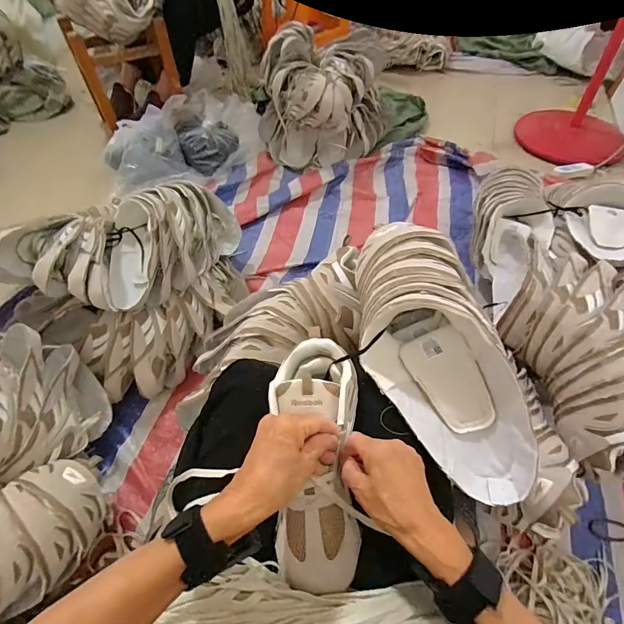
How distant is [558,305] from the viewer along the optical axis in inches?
23.77

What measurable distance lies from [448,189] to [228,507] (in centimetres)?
119.8

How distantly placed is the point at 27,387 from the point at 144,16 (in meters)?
1.20

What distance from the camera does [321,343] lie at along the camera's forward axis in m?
0.46

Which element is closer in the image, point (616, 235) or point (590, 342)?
point (590, 342)

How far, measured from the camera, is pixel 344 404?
1.298ft

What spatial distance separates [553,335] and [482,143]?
1069mm

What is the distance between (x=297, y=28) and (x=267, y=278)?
0.79 metres

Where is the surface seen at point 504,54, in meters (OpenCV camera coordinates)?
(0.885, -1.184, 1.666)

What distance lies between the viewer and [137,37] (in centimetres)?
121.9

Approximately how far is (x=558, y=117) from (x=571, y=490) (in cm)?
137.0

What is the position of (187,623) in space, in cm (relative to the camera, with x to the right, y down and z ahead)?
(-11.1, 27.8, 32.3)

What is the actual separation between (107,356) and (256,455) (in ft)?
1.94

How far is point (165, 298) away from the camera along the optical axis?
0.78m

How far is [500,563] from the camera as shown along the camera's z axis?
613 mm

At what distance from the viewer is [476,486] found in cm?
42.6

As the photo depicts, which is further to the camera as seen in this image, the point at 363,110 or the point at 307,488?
the point at 363,110

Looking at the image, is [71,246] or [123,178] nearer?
[71,246]

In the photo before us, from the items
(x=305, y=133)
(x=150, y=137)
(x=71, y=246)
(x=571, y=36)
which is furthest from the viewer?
(x=571, y=36)

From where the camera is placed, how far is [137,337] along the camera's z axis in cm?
77.0

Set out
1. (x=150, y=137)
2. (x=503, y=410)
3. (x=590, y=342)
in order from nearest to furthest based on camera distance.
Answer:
1. (x=503, y=410)
2. (x=590, y=342)
3. (x=150, y=137)

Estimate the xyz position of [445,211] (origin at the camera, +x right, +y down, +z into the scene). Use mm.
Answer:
(421, -318, 1138)

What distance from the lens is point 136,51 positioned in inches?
50.23
